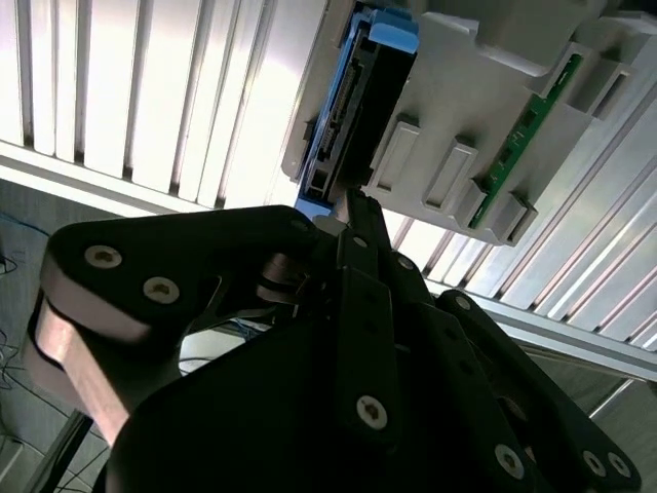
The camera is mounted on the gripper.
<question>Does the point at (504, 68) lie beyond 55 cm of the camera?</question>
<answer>nope</answer>
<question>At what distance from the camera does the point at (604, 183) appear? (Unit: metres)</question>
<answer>approximately 0.329 m</answer>
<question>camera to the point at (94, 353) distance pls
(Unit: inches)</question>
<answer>approximately 2.8 in</answer>
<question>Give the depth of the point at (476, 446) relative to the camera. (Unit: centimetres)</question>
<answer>approximately 6.7 cm</answer>
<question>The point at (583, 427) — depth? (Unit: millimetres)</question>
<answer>approximately 89 mm</answer>
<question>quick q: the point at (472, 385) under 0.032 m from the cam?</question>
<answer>nope</answer>
